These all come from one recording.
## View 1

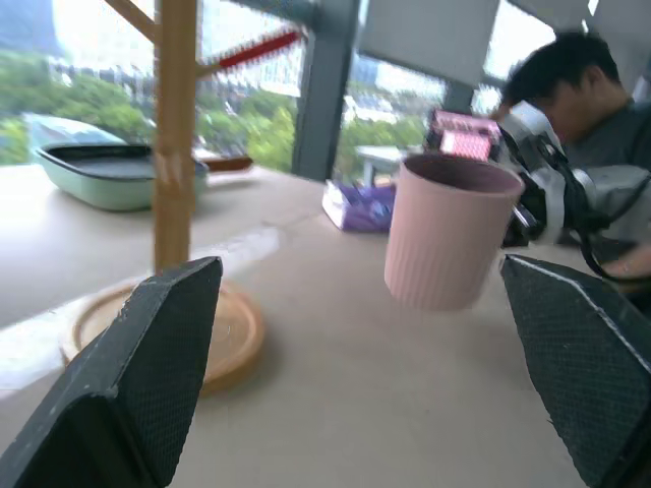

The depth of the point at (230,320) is 11.4 inches.
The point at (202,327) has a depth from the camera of 3.3 inches.
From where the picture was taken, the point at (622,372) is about 2.4 inches away.
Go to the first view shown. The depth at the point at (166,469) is 2.6 inches.
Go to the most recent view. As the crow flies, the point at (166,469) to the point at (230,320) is 8.9 inches.
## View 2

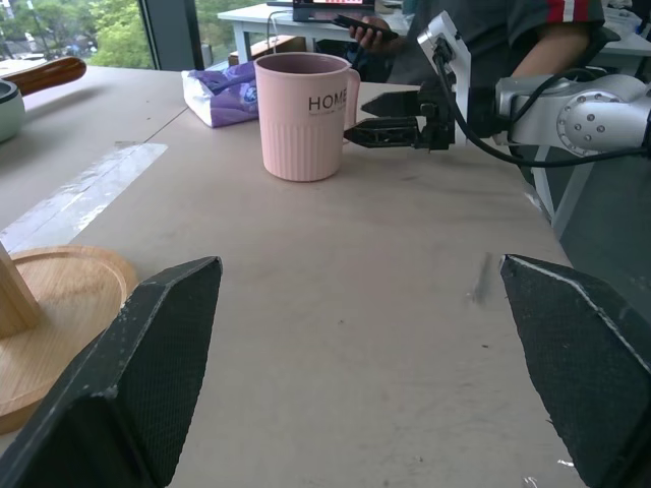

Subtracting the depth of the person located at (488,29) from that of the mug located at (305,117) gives -17.5 inches.
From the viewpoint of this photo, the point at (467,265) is 11.4 inches away.
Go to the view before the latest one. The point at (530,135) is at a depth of 13.5 inches.
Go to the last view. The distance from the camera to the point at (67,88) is 24.8 inches.
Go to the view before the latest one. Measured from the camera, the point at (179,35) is 7.8 inches away.
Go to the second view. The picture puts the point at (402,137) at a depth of 16.0 inches.
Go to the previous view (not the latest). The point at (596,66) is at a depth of 31.8 inches.
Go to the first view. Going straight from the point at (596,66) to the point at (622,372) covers 38.7 inches.
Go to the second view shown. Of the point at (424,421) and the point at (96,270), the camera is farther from the point at (96,270).
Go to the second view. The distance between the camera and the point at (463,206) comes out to 13.8 inches.
